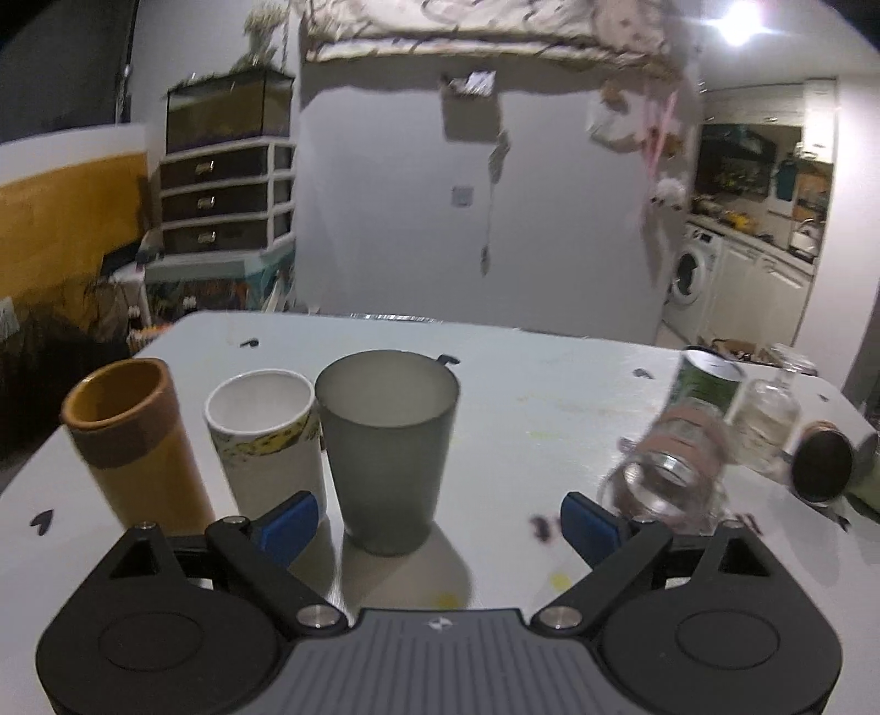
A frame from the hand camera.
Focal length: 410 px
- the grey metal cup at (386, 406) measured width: 6.1 centimetres
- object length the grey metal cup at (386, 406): 12.5 centimetres
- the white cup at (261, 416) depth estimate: 21.5 centimetres
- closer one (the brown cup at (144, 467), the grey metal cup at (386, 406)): The brown cup
